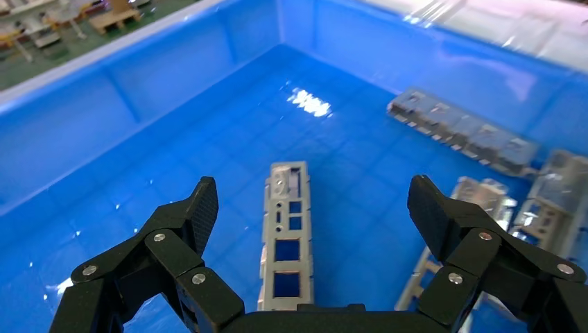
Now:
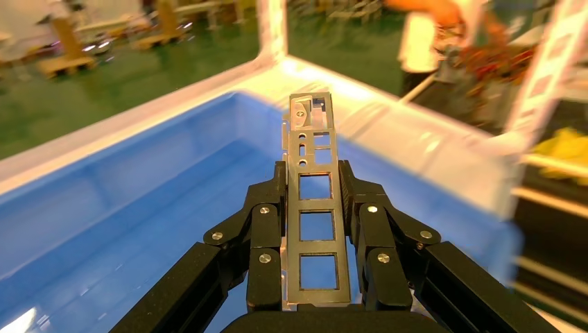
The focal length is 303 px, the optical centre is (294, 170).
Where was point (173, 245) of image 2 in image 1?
[207, 159]
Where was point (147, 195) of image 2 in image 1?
[178, 108]
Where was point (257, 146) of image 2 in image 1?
[303, 52]
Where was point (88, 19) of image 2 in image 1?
out of view
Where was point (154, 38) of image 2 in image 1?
out of view
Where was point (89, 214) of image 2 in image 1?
[115, 127]
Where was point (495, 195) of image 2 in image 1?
out of view
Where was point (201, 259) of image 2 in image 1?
on the gripper
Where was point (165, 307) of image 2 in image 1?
on the gripper
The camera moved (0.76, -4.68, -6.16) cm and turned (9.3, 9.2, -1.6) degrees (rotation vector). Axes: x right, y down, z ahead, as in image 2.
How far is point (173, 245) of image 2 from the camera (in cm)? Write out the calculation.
Match in image 1: (207, 159)
Lens distortion: small
With the camera's turn undone = (207, 159) rotated by (-9.3, -9.2, 1.6) degrees = (150, 206)
Parallax in y = 206 - 245 = -39 px
Pixels from centre = 206 - 170 = 36 px
Depth = (focal length * move down - pixels from centre * move ahead) / parallax = (303 * (-4.68) - 36 * (-6.16)) / (-39) = (-1418.04 - (-221.76)) / (-39) = -1196.28 / (-39) = 30.7 cm
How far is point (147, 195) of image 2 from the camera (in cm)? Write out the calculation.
Match in image 1: (178, 108)
Lens distortion: small
With the camera's turn undone = (178, 108) rotated by (-9.3, -9.2, 1.6) degrees = (123, 151)
Parallax in y = 151 - 195 = -44 px
Pixels from centre = 151 - 170 = -19 px
Depth = (focal length * move down - pixels from centre * move ahead) / parallax = (303 * (-4.68) - (-19) * (-6.16)) / (-44) = (-1418.04 - 117.04) / (-44) = -1535.08 / (-44) = 34.9 cm
